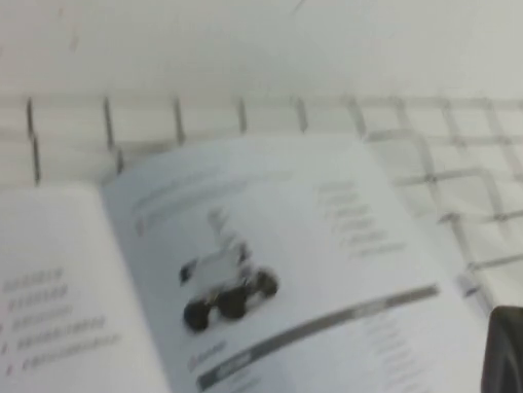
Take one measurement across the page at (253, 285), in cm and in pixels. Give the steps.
Actual size ~ 21.6 cm
Opposite edges: (136, 285), (448, 285)
Apparent size = 448 - 136 = 312 px
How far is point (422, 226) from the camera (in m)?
0.48
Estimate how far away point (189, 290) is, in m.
0.38
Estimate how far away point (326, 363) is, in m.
0.37
